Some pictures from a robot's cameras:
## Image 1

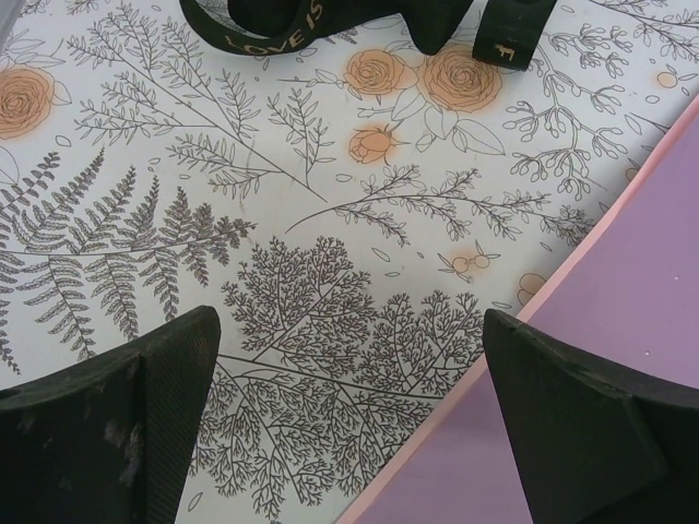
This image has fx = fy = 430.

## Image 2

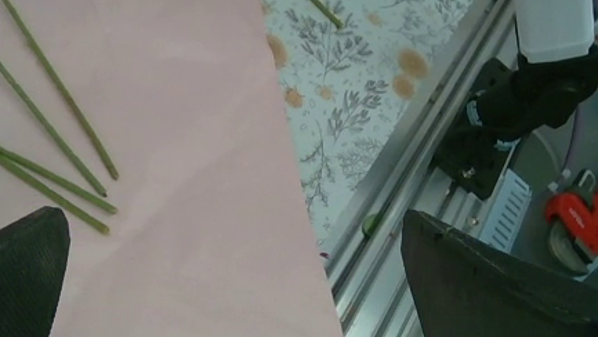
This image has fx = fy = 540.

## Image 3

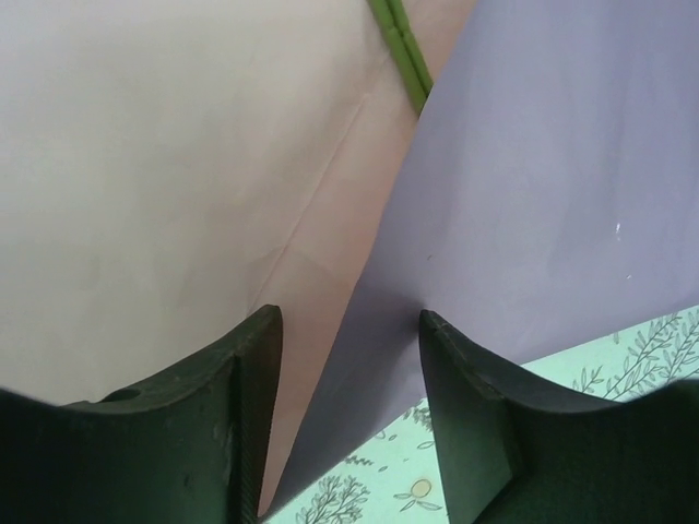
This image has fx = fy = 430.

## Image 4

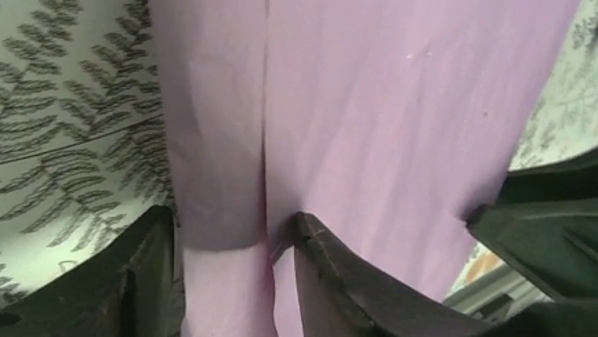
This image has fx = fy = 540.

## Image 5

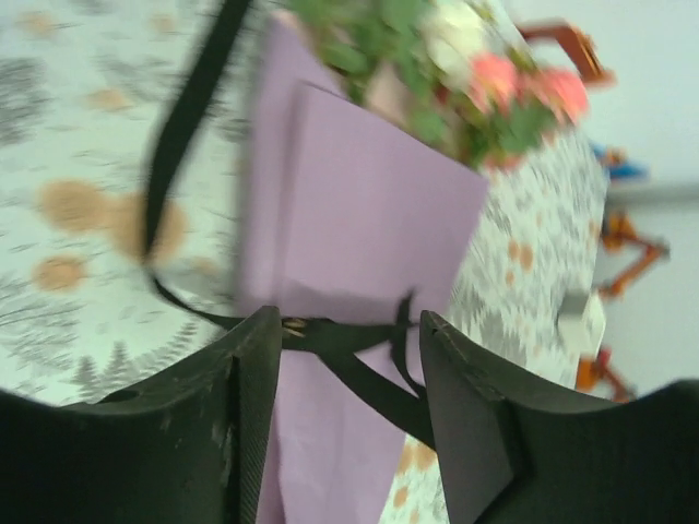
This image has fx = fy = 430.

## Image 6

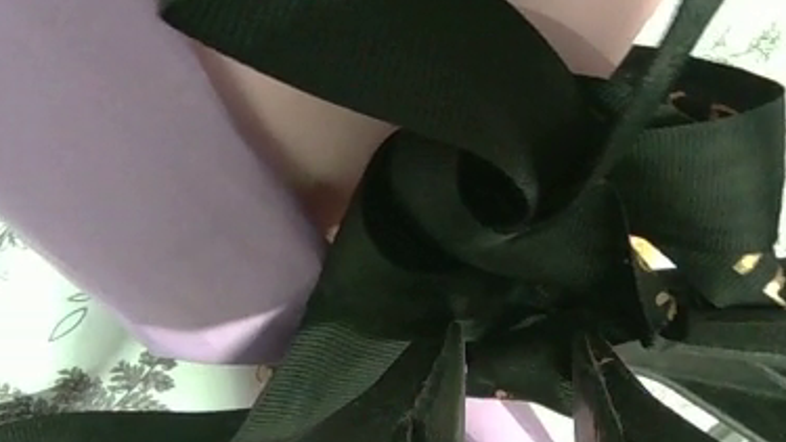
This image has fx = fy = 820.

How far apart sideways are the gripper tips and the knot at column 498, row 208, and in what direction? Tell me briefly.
About 3 mm to the left, I think.

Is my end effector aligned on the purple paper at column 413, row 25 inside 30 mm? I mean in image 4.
No.

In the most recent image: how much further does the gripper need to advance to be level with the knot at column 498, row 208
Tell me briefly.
Roughly 5 mm ahead of the tips.

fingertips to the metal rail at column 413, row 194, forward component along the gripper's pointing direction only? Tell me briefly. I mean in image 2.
230 mm more.

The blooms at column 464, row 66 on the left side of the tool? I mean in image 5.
No.

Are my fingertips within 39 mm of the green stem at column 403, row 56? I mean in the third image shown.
No.

